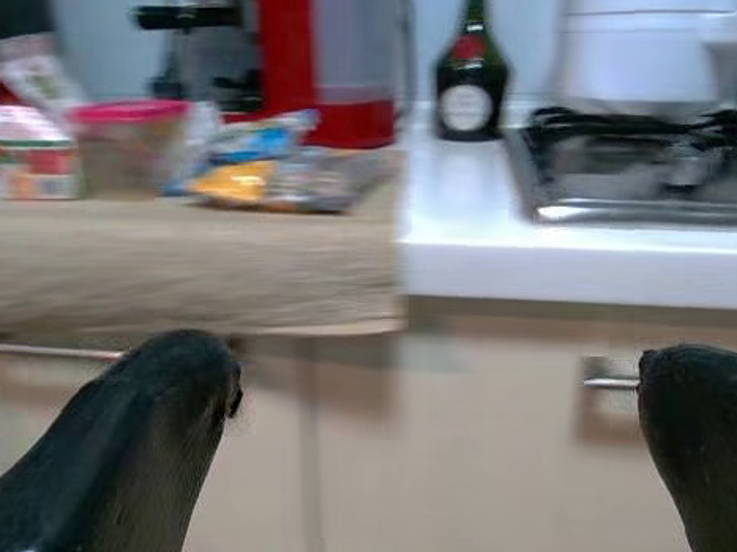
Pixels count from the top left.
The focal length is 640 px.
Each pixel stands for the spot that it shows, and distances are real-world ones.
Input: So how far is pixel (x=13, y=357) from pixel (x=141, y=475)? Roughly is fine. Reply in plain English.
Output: Just about 48 cm.
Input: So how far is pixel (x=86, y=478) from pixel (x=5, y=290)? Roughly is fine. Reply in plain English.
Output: Just about 43 cm.
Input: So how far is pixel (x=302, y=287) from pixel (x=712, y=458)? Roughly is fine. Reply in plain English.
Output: Just about 34 cm.
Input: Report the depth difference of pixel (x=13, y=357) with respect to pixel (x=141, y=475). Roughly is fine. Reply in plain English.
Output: About 41 cm further away.
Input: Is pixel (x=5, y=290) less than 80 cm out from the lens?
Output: yes
